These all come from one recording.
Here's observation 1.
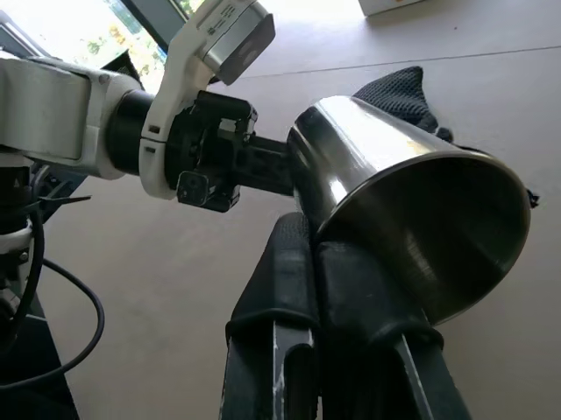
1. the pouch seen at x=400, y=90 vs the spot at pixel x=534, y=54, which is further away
pouch seen at x=400, y=90
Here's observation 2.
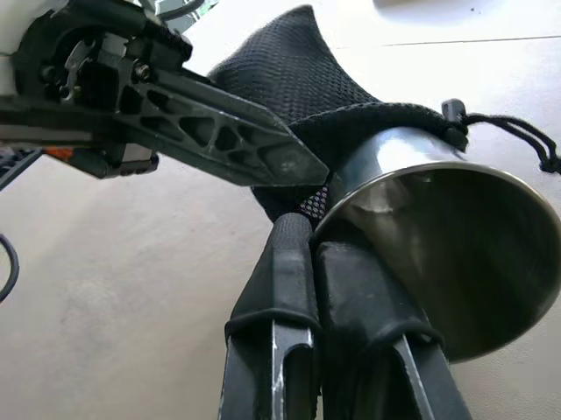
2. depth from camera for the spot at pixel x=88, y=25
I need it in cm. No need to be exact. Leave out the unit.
10
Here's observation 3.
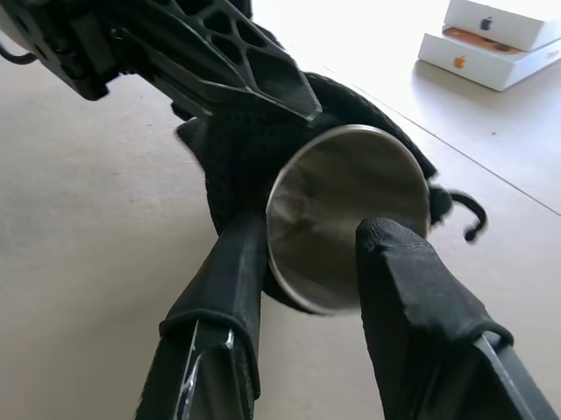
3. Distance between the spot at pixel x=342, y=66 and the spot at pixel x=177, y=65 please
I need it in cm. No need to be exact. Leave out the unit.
30
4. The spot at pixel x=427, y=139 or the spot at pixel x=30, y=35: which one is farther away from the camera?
spot at pixel x=427, y=139
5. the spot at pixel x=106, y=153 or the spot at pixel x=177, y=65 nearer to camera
spot at pixel x=177, y=65
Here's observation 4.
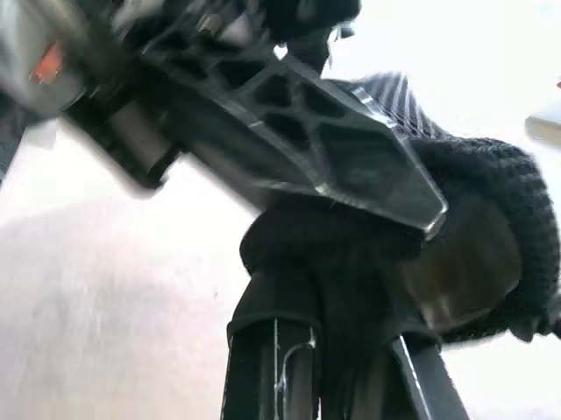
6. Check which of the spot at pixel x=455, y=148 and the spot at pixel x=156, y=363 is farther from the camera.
spot at pixel x=156, y=363
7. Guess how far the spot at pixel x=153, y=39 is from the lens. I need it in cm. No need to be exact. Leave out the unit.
9
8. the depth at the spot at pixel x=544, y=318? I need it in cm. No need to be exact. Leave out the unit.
7
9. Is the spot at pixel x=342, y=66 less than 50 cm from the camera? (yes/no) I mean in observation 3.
yes
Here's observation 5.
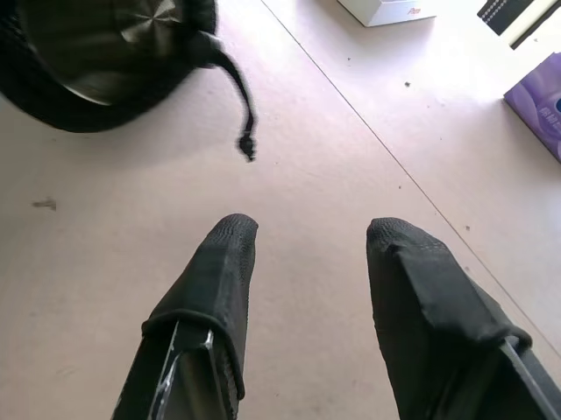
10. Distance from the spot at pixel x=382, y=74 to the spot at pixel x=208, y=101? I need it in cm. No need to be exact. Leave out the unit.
18
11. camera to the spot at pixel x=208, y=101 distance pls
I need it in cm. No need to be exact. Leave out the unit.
22
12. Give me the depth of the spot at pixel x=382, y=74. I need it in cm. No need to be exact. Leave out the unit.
32
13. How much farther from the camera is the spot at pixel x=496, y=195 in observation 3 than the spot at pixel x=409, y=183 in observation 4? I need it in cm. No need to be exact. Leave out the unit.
17
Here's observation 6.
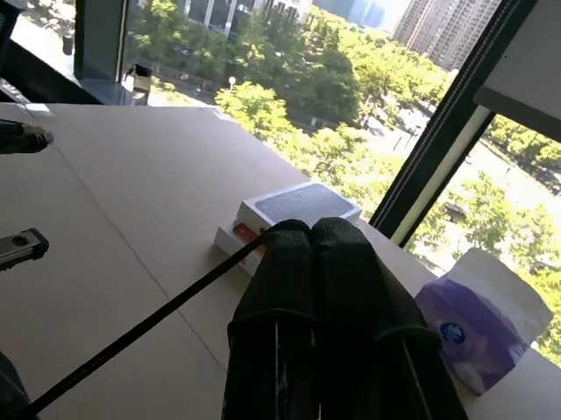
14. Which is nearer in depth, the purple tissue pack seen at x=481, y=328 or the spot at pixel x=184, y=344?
spot at pixel x=184, y=344
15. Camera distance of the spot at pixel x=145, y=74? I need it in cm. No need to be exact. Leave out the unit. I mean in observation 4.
9
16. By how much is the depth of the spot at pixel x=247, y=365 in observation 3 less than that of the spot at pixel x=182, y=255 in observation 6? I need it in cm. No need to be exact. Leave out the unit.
33
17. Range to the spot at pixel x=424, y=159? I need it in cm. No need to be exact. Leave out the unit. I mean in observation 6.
98
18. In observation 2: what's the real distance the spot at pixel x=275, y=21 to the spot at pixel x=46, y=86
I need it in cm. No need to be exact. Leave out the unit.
10
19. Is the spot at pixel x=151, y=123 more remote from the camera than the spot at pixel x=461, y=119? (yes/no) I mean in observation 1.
no
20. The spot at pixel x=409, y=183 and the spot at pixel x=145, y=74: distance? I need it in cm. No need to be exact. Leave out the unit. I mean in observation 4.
7
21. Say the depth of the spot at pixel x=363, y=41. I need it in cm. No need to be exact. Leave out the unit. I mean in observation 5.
34
